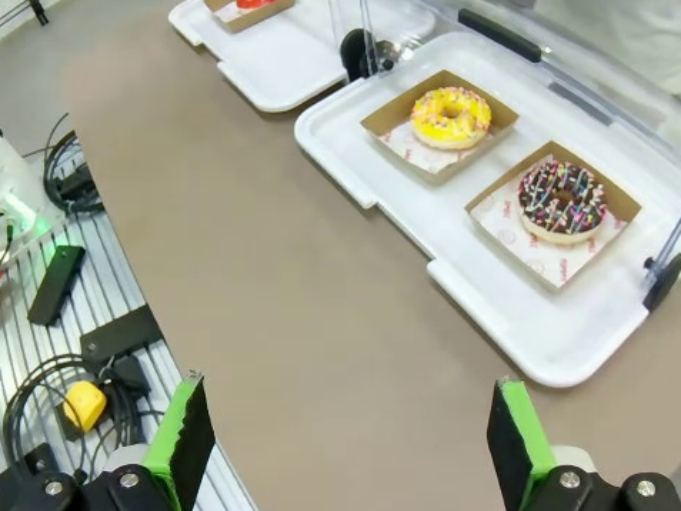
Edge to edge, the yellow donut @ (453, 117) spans 9.3 centimeters.
